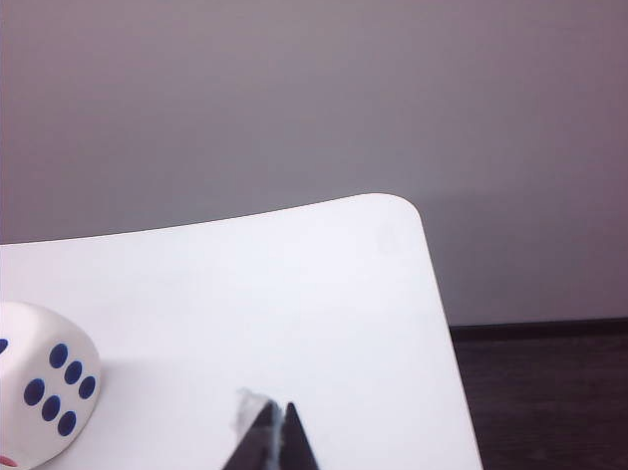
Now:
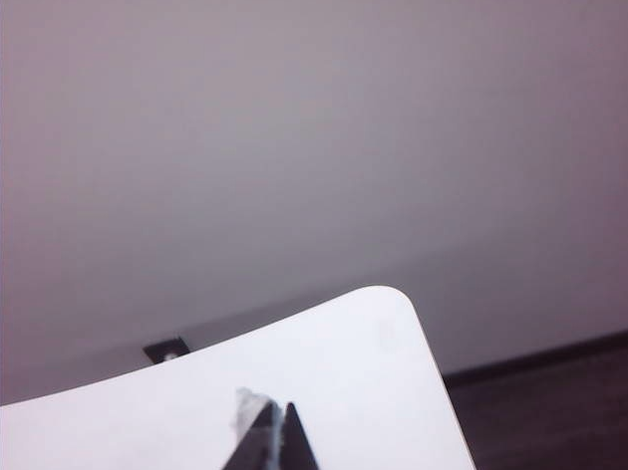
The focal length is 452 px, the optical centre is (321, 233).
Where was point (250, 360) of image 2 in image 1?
[234, 242]
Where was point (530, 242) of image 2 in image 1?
[542, 204]
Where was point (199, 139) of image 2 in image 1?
[218, 15]
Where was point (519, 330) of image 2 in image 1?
[507, 294]
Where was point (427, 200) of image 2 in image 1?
[447, 136]
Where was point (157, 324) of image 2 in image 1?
[142, 216]
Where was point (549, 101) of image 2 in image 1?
[601, 48]
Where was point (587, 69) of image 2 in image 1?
out of view
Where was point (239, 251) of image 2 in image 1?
[240, 154]
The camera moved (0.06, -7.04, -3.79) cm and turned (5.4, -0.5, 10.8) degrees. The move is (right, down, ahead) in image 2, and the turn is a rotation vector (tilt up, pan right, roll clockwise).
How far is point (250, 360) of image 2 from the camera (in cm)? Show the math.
In image 1: (234, 242)
Lens distortion: small
Without the rotation = (234, 242) rotated by (-5.4, 0.5, -10.8) degrees = (245, 300)
Shift in y = 300 − 360 = -60 px
Pixels from centre = 300 − 233 = 67 px
Depth = (focal length × move down − pixels from centre × move ahead) ÷ shift = (452 × (-7.04) − 67 × (-3.79)) ÷ (-60) = (-3182.08 − (-253.93)) ÷ (-60) = -2928.15 ÷ (-60) = 48.8 cm
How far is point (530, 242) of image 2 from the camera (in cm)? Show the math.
In image 1: (542, 204)
Lens distortion: small
Without the rotation = (542, 204) rotated by (-5.4, 0.5, -10.8) degrees = (540, 205)
Shift in y = 205 − 242 = -37 px
Pixels from centre = 205 − 233 = -28 px
Depth = (focal length × move down − pixels from centre × move ahead) ÷ shift = (452 × (-7.04) − (-28) × (-3.79)) ÷ (-37) = (-3182.08 − 106.12) ÷ (-37) = -3288.2 ÷ (-37) = 88.9 cm
